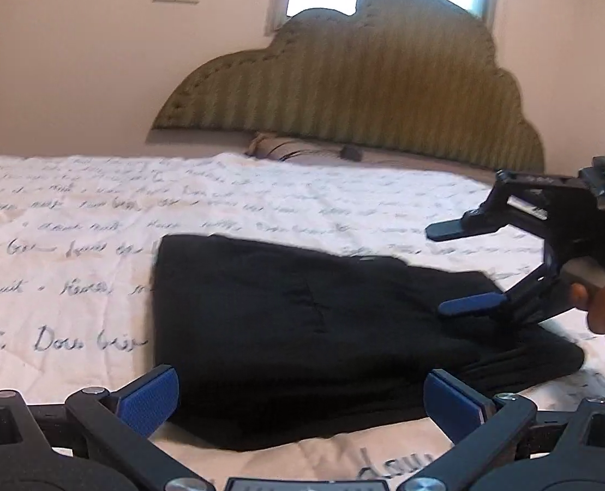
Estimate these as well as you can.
What depth does the camera see the surface at column 3, row 225 at?
Options: 72.1 centimeters | 149.6 centimeters | 34.7 centimeters | 16.7 centimeters
34.7 centimeters
distance the surface at column 283, row 362 and the surface at column 303, row 42
Options: 89.3 centimeters | 150.5 centimeters
150.5 centimeters
Measure the straight-line distance from the surface at column 10, row 200 to the surface at column 117, row 286.
Options: 26.7 centimeters | 46.6 centimeters | 81.2 centimeters | 141.6 centimeters
26.7 centimeters
